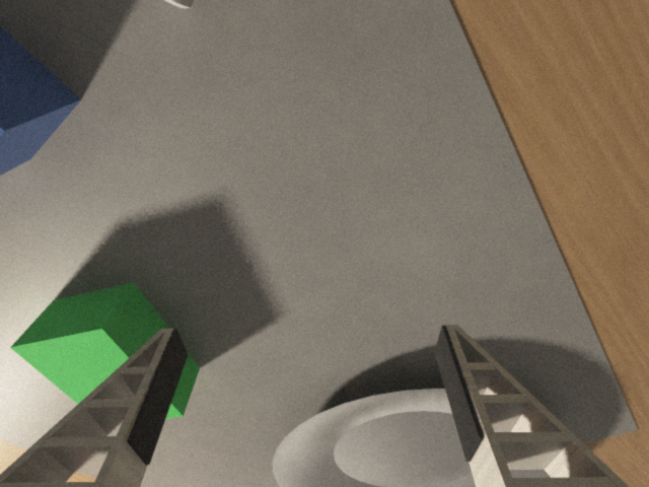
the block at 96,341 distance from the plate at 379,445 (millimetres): 218
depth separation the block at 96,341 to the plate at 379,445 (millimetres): 111
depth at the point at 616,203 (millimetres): 158
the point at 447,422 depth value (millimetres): 255
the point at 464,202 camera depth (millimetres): 158
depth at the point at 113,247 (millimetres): 174
